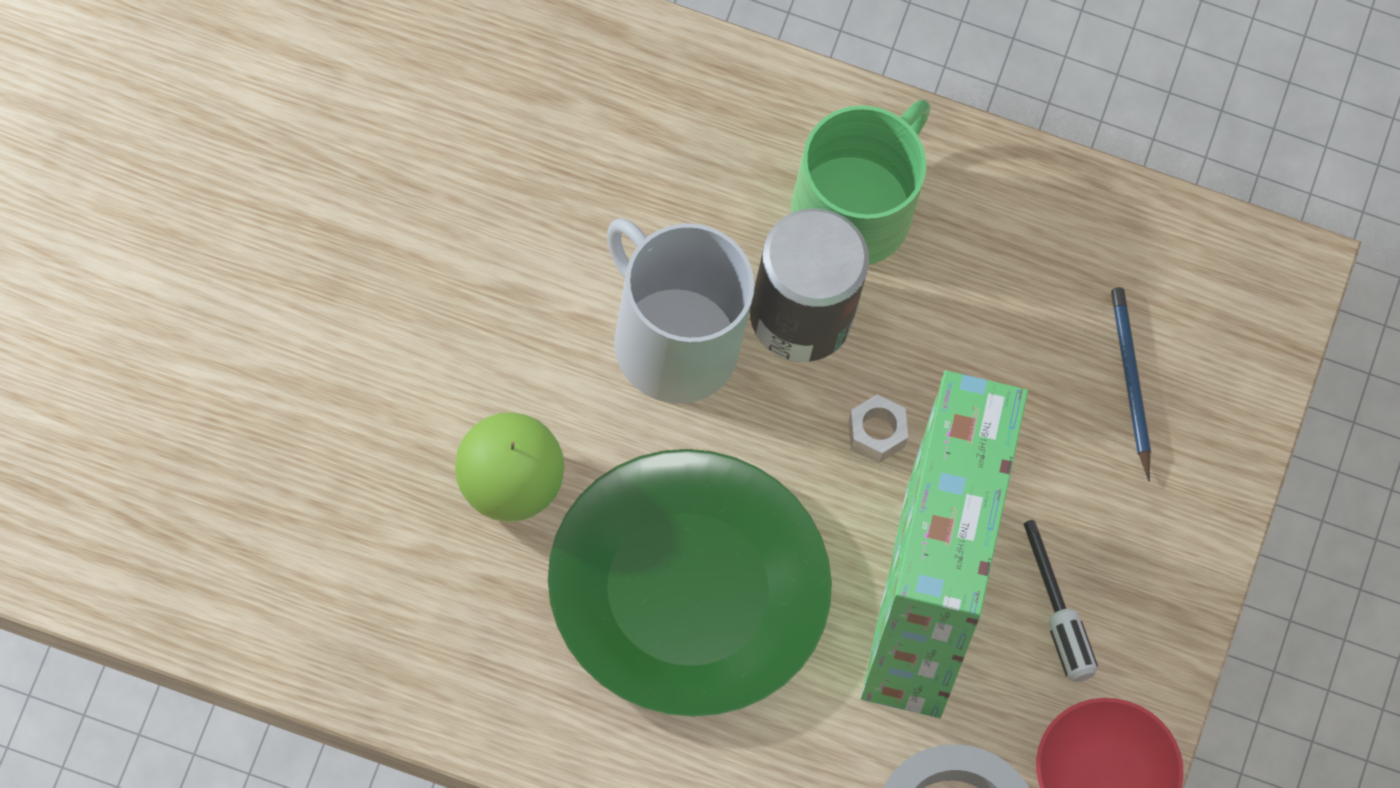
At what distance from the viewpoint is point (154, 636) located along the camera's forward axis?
3.765m

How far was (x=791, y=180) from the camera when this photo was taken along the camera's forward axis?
3.936 meters

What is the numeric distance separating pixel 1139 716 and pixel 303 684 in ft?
1.894

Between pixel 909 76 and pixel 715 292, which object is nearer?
pixel 715 292

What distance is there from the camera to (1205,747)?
4.629 metres

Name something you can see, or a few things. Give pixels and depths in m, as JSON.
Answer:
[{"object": "pen", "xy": [1131, 377], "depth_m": 3.889}, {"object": "mug", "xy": [680, 309], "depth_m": 3.886}]

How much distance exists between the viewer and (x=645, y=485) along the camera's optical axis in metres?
3.824

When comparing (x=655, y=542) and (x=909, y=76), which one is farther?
(x=909, y=76)

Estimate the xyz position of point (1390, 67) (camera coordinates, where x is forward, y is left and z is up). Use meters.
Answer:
(4.888, -0.617, 0.292)

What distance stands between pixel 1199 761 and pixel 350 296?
3.528 feet

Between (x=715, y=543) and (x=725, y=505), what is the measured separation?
28 millimetres

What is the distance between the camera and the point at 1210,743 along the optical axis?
15.194 feet

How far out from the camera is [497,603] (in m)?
3.796

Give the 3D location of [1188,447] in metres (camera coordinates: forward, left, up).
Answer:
(3.883, -0.347, -0.038)

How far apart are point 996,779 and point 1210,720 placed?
3.006 feet

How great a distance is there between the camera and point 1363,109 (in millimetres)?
4870

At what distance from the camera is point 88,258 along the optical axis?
3867 mm
